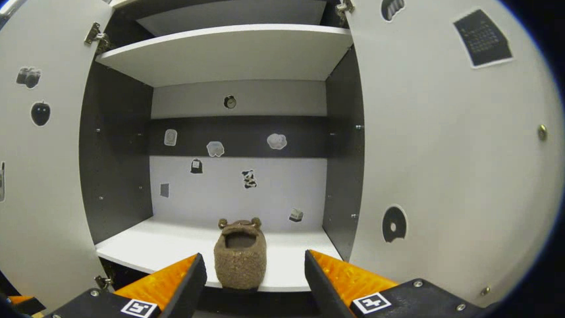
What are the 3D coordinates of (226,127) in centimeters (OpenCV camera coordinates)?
(-12.7, -8.2, 46.1)

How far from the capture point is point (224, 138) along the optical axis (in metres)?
0.461

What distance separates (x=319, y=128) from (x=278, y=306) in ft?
1.558

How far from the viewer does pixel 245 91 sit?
467 millimetres

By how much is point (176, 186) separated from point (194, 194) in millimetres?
54

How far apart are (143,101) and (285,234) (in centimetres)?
50.5

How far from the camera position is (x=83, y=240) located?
0.213 m

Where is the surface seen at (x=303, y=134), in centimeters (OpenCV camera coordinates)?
(4.8, -6.2, 47.2)

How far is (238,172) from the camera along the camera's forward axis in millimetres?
464

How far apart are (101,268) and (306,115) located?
1.924 feet

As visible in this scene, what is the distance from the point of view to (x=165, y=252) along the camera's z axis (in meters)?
0.279

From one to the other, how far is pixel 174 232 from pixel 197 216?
9.5cm

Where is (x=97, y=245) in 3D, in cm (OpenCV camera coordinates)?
(-31.9, 18.2, 23.2)

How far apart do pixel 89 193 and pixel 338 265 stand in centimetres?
41.3

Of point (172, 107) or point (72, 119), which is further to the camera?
point (172, 107)

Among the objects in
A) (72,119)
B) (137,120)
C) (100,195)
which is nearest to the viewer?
(72,119)

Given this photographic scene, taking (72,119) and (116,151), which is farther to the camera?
(116,151)

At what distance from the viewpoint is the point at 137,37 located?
0.328 m

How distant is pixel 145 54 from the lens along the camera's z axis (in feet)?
0.924

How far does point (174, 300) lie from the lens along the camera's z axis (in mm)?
74

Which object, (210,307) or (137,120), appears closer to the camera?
(210,307)

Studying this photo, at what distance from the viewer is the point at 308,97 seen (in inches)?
18.78

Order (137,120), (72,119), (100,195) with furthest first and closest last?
1. (137,120)
2. (100,195)
3. (72,119)
